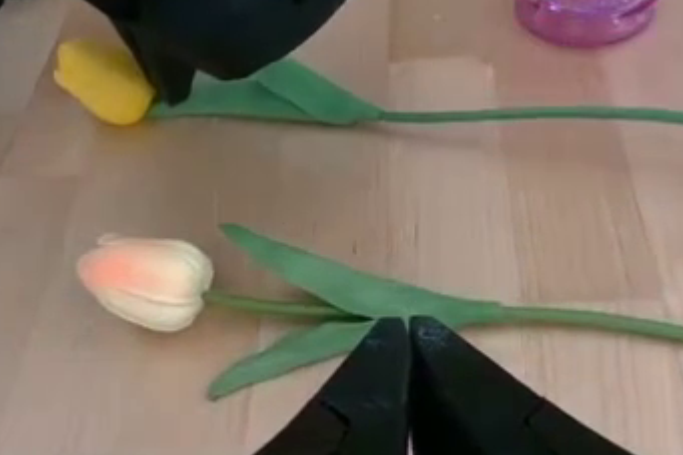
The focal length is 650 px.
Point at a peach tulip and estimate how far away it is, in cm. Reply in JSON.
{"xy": [147, 279], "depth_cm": 22.8}
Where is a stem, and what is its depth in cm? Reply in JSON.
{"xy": [599, 113], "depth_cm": 27.0}
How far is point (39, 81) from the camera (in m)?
0.349
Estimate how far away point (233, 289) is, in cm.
25.2
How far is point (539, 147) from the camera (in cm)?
26.7
